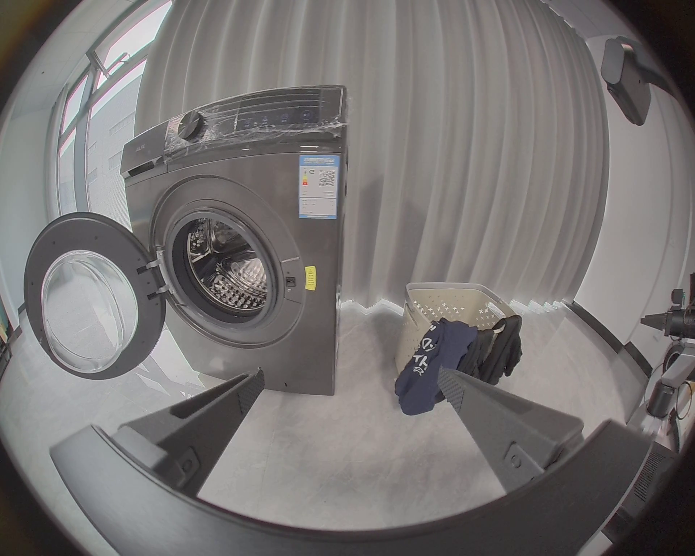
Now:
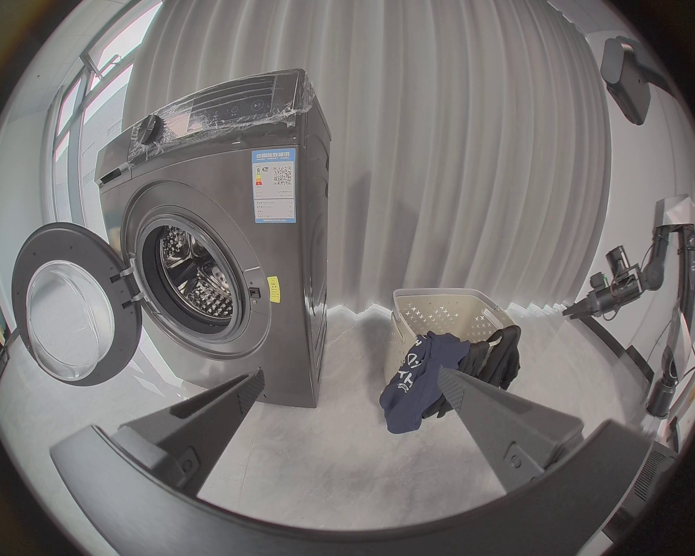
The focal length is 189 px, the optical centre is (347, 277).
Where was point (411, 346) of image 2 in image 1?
[425, 331]
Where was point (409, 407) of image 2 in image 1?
[424, 389]
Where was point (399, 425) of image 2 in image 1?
[414, 407]
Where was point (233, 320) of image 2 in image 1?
[265, 309]
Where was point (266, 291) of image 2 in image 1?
[302, 280]
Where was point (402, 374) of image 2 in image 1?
[417, 358]
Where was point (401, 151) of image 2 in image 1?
[410, 156]
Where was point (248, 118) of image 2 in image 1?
[298, 126]
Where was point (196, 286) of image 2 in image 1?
[215, 281]
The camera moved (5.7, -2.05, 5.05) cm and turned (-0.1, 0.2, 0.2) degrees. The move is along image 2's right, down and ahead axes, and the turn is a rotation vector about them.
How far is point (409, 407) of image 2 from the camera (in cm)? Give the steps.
Same point in image 1: (424, 389)
Lens distortion: too large to triangulate
Depth ≈ 39.3 cm
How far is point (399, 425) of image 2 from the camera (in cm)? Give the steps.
Same point in image 1: (414, 407)
Lens distortion: too large to triangulate
Depth ≈ 40.7 cm
